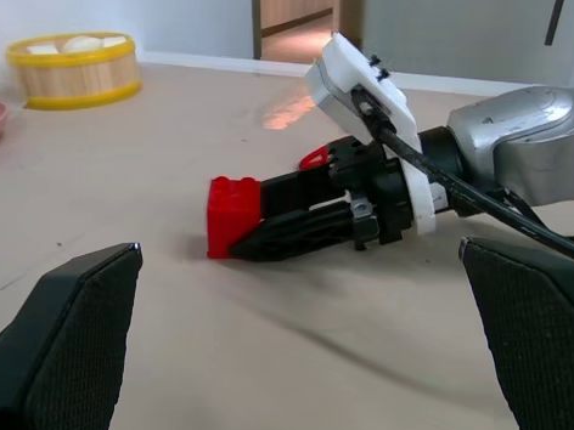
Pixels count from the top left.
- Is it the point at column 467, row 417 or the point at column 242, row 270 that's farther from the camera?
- the point at column 242, row 270
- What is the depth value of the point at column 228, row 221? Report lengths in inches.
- approx. 10.6in
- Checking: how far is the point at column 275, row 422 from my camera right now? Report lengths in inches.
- approx. 7.4in
